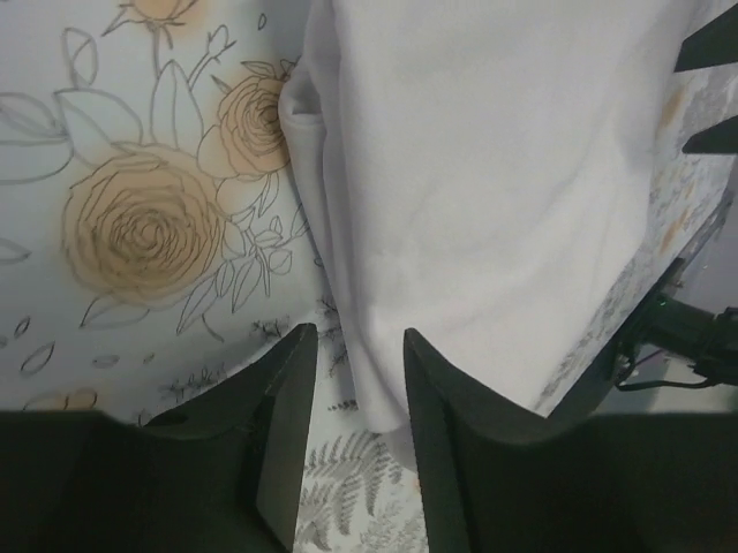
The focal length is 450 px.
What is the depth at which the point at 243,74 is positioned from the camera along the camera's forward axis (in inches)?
4.50

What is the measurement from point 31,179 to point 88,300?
3.0 cm

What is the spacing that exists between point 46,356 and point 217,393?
0.164 ft

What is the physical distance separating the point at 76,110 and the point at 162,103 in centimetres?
1.8

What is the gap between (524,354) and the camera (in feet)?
0.749

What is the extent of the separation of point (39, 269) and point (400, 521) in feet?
0.840

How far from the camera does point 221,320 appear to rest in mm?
137

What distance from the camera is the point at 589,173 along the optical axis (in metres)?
0.227

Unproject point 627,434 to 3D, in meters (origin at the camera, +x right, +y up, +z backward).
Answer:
(0.019, -0.011, -0.032)

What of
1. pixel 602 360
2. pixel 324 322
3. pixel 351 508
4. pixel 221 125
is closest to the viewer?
pixel 221 125

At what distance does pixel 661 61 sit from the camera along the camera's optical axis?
252 millimetres

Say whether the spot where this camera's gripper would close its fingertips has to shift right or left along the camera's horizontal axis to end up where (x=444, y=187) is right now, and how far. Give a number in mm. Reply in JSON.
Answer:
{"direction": "right", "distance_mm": 29}

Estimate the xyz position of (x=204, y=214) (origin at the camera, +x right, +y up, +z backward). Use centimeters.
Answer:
(-4.2, 1.8, -12.1)

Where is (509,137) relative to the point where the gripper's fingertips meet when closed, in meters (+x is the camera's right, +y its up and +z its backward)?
(0.056, 0.070, -0.015)

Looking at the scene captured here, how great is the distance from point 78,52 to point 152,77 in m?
0.015

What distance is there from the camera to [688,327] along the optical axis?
0.514 meters

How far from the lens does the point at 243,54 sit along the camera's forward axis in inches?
4.44

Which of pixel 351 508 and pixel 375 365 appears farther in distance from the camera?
pixel 351 508

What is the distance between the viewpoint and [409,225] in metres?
0.146

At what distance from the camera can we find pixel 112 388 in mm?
120

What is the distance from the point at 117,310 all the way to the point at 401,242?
0.277 feet

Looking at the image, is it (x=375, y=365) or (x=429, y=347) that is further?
(x=375, y=365)

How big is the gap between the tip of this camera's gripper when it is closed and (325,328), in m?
0.024

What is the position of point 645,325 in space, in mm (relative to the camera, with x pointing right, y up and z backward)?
(343, -54, -538)

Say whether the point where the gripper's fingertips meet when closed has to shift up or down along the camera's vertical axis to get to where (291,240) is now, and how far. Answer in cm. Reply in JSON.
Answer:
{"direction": "up", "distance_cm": 3.1}

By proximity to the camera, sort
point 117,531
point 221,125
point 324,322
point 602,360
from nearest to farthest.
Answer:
1. point 117,531
2. point 221,125
3. point 324,322
4. point 602,360
